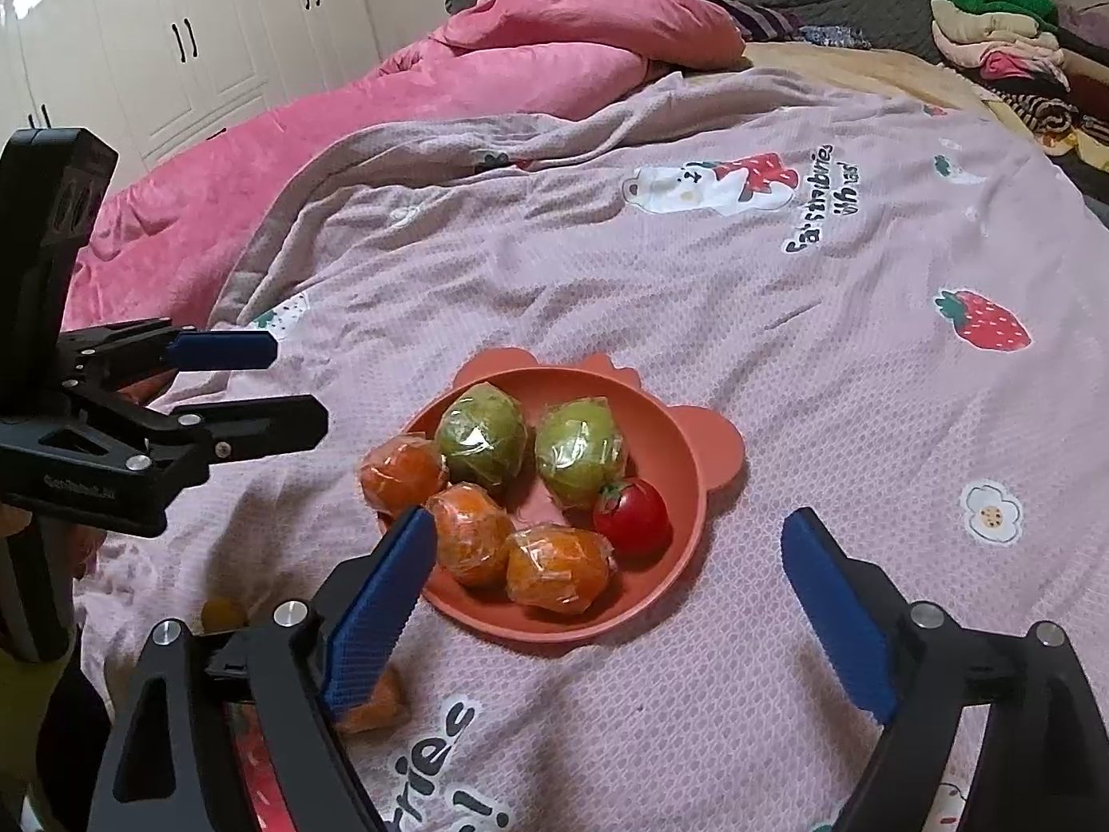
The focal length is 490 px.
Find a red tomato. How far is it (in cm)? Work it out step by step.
Pixel: (629, 514)
Edges: (620, 481), (639, 555)
Span in pixels = √((639 − 620)² + (555 − 481)²) = 76 px
True span ≈ 3.0 cm
Distance from the camera = focal length × true span ÷ span in pixels = 490 × 3.0 ÷ 76 = 19.3 cm
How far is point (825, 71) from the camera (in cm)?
83.2
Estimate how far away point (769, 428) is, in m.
0.221
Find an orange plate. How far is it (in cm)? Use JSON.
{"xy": [686, 449], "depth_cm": 20.7}
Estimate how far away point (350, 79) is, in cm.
205.8
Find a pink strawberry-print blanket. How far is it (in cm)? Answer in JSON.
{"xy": [935, 356], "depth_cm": 23.2}
